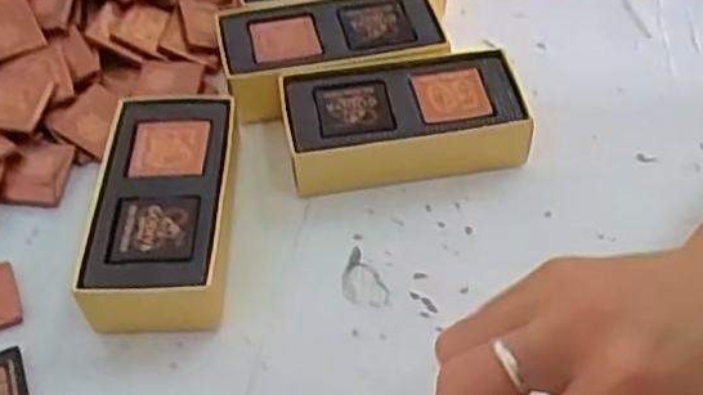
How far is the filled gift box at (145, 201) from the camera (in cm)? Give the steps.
Edges: (166, 97), (145, 332)
Real span ≈ 10.6 cm
Span in the image = √((166 − 145)² + (332 − 97)²) = 236 px
Focal length ≈ 830 px
Distance = focal length × real span ÷ span in the image = 830 × 10.6 ÷ 236 = 37.3 cm
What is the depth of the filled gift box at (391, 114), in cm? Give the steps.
Edges: (287, 138), (528, 103)
Real span ≈ 11.9 cm
Span in the image = √((528 − 287)² + (138 − 103)²) = 244 px
Distance = focal length × real span ÷ span in the image = 830 × 11.9 ÷ 244 = 40.5 cm
